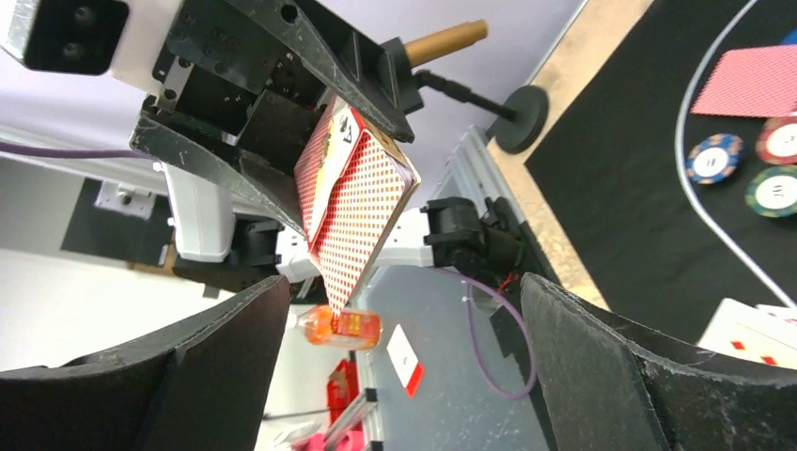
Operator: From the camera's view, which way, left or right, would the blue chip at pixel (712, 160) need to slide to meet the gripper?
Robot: Left
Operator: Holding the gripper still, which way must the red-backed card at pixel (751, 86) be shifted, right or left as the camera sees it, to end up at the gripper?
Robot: Left
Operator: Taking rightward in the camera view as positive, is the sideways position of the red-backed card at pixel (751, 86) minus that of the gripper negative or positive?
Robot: Positive
